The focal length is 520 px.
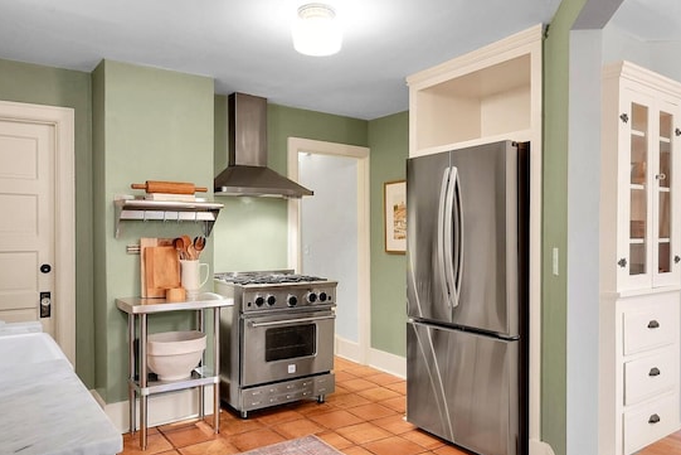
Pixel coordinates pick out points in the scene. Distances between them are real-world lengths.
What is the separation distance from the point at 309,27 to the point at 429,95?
53.4 inches

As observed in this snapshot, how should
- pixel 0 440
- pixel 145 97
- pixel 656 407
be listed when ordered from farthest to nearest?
pixel 145 97
pixel 656 407
pixel 0 440

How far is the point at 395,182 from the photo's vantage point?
4.75m

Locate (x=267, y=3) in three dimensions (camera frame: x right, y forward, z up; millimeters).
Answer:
(-348, 2539, 1070)

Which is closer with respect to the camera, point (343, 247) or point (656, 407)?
point (656, 407)

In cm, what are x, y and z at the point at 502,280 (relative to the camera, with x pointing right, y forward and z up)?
(88, 280, -29)

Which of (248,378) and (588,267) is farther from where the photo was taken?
(248,378)

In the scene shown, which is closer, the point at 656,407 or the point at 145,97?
the point at 656,407

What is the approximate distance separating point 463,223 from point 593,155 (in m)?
0.86

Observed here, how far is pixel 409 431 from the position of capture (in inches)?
133

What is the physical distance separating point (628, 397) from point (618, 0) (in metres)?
1.89

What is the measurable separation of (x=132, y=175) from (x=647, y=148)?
10.1ft

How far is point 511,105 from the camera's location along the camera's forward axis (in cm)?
357

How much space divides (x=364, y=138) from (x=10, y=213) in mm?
2994

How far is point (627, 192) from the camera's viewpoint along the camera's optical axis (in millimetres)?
2624

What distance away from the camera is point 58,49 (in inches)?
127

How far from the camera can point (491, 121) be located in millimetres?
3744

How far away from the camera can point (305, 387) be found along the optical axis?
388 cm

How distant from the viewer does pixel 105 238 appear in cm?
342

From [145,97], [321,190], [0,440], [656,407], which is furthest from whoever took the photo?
[321,190]

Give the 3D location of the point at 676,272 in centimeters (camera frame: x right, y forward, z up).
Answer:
(189, 288, -25)

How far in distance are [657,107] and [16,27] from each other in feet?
11.4

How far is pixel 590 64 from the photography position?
7.56 ft
